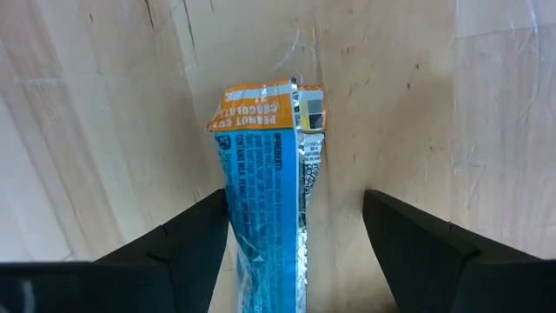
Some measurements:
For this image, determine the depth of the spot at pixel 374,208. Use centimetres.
It's 9.7 cm away.

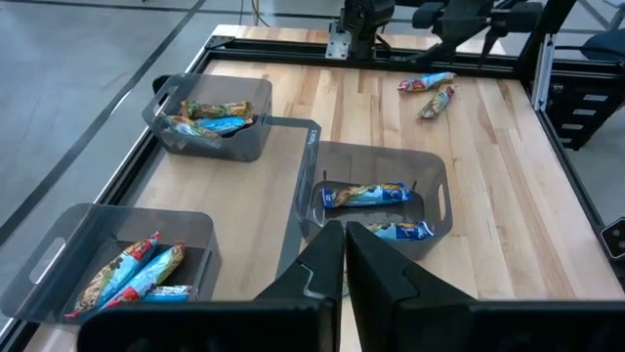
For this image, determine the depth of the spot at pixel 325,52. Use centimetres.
It's 74.6 cm away.

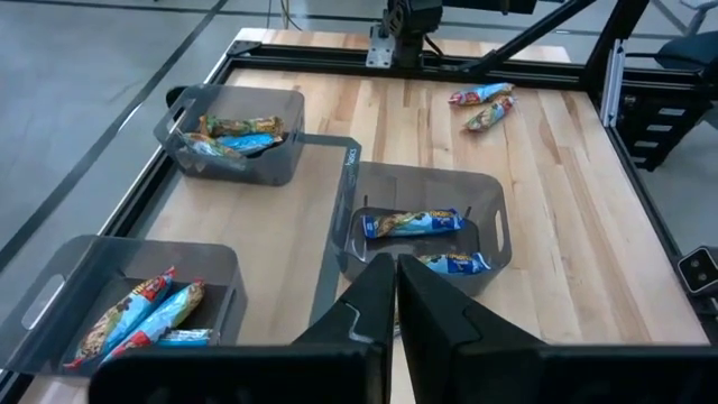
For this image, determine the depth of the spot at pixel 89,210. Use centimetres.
It's 158.9 cm away.

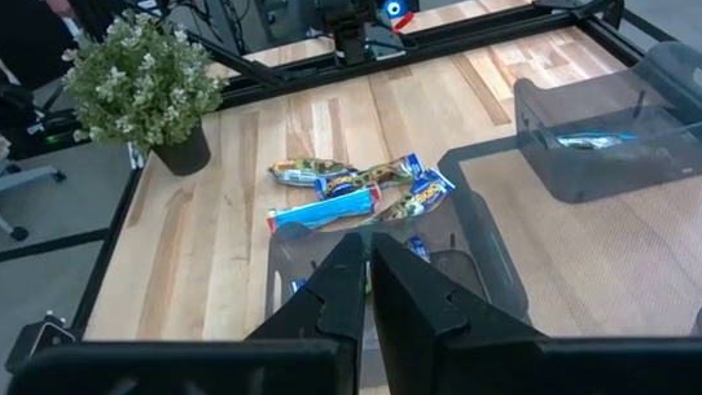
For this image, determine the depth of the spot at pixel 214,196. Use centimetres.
It's 56.5 cm away.

